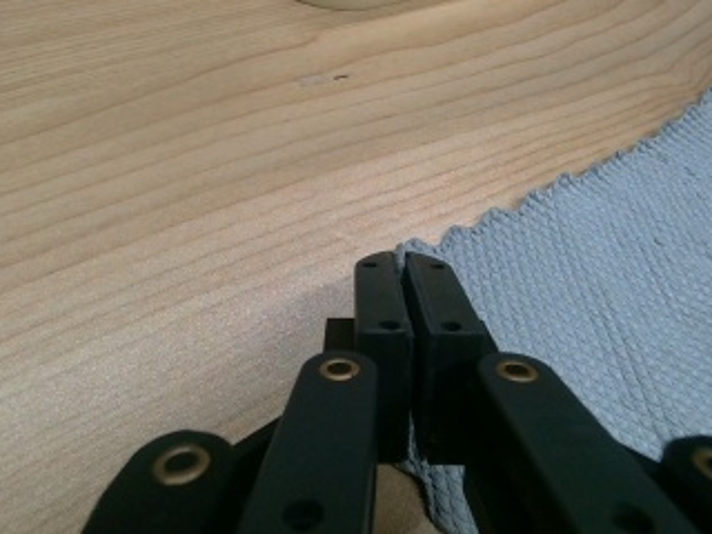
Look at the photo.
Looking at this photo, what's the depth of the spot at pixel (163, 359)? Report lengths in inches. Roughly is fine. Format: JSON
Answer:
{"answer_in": 4}
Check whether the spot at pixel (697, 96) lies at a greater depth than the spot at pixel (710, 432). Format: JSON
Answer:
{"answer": true}
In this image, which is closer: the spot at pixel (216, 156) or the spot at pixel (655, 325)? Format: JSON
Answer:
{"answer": "spot at pixel (655, 325)"}
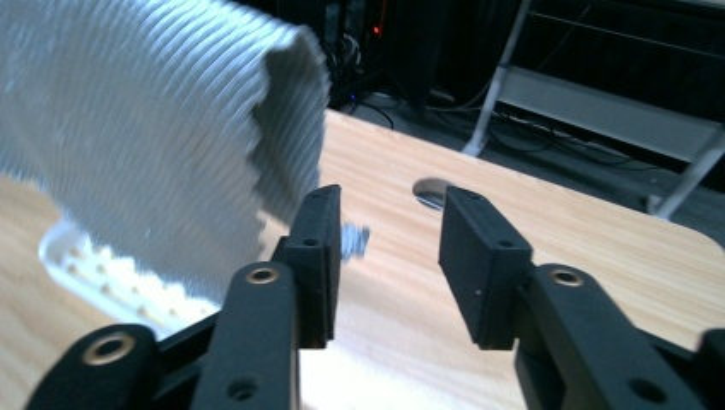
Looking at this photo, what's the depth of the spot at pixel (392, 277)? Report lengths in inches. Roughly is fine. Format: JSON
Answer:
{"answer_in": 11}
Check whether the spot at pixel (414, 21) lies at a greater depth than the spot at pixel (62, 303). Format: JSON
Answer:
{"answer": true}
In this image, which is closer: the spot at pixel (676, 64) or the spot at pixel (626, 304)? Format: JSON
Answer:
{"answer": "spot at pixel (626, 304)"}
